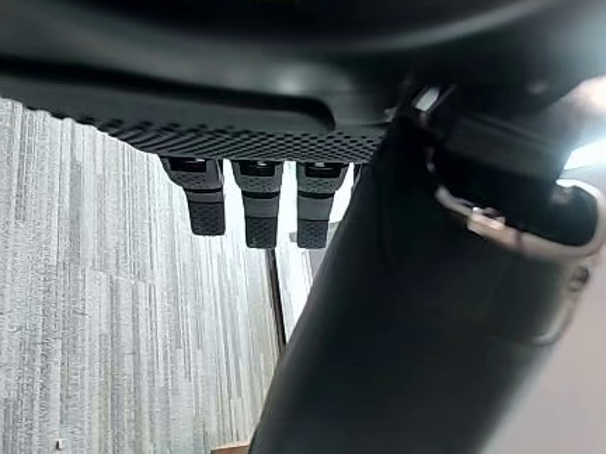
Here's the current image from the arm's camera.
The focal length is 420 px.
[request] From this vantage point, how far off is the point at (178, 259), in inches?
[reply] 50.9 inches
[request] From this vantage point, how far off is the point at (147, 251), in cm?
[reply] 115.6 centimetres
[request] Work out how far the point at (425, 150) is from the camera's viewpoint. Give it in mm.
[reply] 62 millimetres
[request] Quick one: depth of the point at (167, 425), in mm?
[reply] 1069 millimetres
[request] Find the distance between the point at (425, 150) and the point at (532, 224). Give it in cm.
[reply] 1.8 centimetres
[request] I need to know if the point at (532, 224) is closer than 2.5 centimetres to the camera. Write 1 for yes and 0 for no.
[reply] 0
